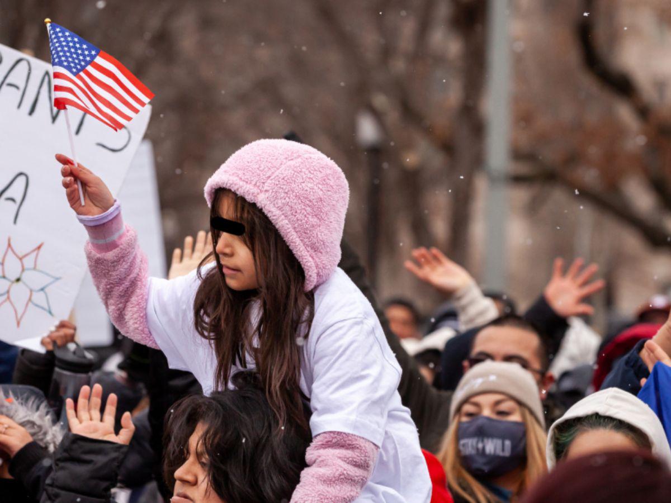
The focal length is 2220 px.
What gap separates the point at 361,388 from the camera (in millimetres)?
5715

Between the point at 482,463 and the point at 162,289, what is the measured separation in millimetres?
2251

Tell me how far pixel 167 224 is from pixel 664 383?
56.5 m

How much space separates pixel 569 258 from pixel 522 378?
218 feet

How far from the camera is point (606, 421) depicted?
664 cm

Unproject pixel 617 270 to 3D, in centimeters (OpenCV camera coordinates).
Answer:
(1012, 69, 7994)

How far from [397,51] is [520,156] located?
2.70m

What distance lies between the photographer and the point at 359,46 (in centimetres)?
3581

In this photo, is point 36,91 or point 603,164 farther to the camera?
point 603,164

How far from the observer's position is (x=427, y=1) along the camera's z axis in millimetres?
35625

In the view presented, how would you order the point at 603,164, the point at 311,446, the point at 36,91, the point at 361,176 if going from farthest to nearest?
the point at 361,176, the point at 603,164, the point at 36,91, the point at 311,446

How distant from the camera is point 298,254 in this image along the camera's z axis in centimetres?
603

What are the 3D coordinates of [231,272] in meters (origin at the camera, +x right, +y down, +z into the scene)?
(-0.28, 0.06, 6.11)

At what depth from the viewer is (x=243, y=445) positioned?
19.1ft

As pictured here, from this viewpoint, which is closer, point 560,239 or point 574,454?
point 574,454

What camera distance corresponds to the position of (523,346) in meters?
10.1

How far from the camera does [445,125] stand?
37.2 m

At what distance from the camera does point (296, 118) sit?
43.3 meters

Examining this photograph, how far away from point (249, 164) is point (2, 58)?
2.52 metres

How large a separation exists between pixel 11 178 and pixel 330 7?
27.5 m

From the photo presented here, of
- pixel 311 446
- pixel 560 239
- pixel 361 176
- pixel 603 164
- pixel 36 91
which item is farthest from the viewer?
pixel 560 239

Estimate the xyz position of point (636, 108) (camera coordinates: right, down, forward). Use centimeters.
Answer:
(419, -199, 3100)

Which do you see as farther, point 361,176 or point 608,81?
point 361,176
